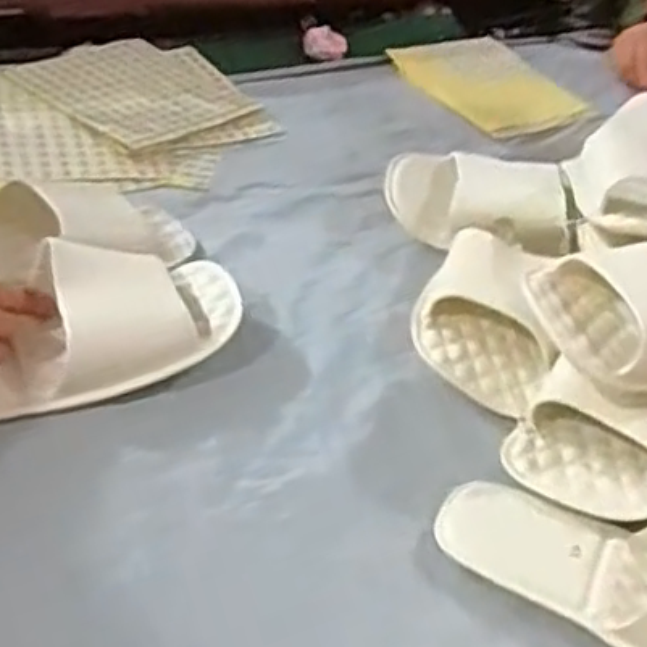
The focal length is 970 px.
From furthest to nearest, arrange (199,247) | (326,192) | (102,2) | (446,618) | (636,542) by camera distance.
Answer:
(102,2)
(326,192)
(199,247)
(636,542)
(446,618)

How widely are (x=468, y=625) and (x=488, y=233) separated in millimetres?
320

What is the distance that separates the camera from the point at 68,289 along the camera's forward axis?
0.605 metres

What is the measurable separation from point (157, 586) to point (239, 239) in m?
0.326

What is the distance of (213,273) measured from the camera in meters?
0.666

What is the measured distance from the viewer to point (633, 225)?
0.653 metres

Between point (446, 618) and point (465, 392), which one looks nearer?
point (446, 618)

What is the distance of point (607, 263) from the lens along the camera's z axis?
614mm

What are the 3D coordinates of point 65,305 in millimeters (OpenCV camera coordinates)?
(-157, -11, 604)

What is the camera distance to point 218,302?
0.635 m

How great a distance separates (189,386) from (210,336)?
3.4cm

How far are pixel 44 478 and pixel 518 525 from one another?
26.6cm

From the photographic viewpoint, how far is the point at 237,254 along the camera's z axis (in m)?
0.736

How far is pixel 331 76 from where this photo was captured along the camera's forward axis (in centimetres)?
102.0

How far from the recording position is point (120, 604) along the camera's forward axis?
49.0cm

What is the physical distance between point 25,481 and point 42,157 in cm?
31.9

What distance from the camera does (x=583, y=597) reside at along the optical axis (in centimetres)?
50.9

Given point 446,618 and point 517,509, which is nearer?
point 446,618

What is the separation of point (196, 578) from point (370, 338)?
23.9 centimetres

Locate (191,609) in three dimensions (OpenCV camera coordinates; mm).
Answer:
(-66, 143, 491)

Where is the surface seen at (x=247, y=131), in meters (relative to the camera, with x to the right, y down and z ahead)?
(-0.068, -0.175, 0.889)

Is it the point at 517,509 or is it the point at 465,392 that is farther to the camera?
the point at 465,392

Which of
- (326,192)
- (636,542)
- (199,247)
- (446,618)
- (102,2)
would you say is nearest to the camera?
(446,618)
